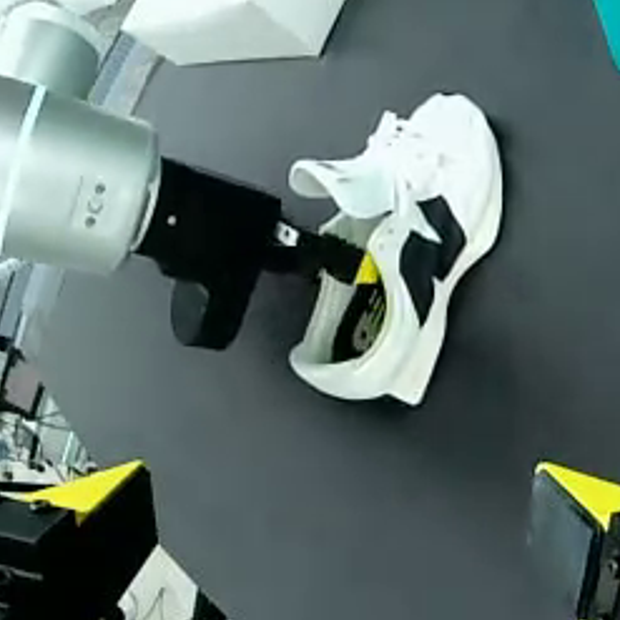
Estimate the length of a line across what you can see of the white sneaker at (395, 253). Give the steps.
Physical size ≈ 24.1 cm
Endpoints: (393, 395), (397, 118)
Size in pixels = √((397 − 393)² + (395 − 118)²) = 277 px
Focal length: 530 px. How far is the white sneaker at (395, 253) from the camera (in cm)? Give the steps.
Distance = focal length × physical size ÷ size in pixels = 530 × 24.1 ÷ 277 = 46.1 cm
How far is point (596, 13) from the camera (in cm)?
43.9
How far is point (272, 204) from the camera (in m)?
0.32
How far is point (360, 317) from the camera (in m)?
0.46
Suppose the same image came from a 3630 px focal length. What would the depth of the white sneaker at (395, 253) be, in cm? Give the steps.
Distance = focal length × physical size ÷ size in pixels = 3630 × 24.1 ÷ 277 = 315.8 cm
